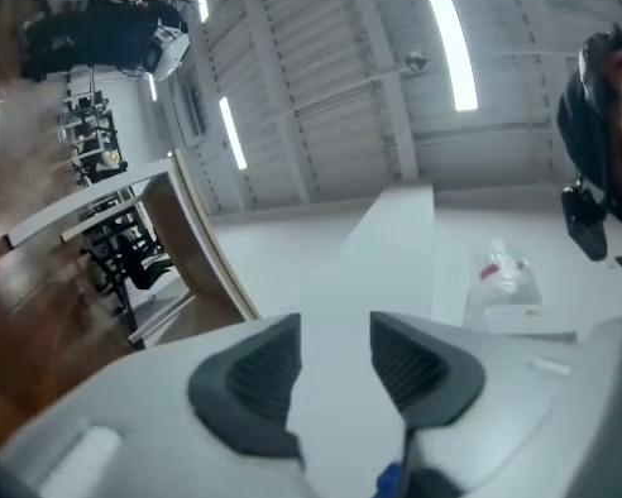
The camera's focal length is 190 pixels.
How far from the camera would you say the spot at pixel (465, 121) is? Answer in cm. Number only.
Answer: 130.4
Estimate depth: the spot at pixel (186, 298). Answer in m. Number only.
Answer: 1.469
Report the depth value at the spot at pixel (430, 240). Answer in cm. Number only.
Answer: 85.8
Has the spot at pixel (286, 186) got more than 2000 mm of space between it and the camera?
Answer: yes
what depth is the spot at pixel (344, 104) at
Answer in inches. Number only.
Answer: 73.3
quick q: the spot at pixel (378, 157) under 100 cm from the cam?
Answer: no
